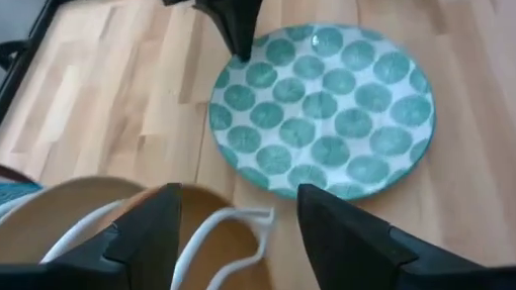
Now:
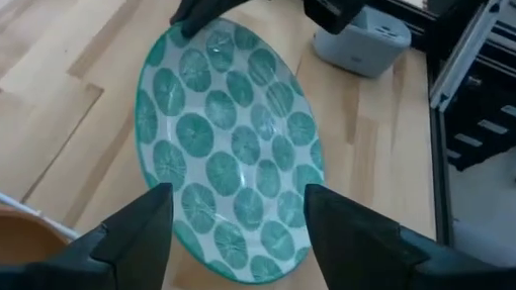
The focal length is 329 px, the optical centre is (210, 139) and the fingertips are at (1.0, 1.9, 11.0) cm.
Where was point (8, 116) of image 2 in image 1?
[157, 151]
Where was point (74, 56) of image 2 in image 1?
[177, 91]
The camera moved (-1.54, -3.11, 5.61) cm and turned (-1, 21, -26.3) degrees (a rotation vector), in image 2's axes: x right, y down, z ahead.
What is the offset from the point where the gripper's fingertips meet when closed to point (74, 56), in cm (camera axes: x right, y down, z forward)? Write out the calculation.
Match in image 1: (177, 91)
Lens distortion: small, but the point shifts too little to triangulate reliably
Depth by eye ≈ 31.6 cm
Right of the camera ≈ -13.2 cm
Down from the camera ≈ -8.1 cm
From the fingertips = (right, down, depth) - fingertips = (-13.2, -8.1, 31.6) - (1.0, 1.9, 11.0) = (-14.2, -10.0, 20.6) cm
Between the fingers? no
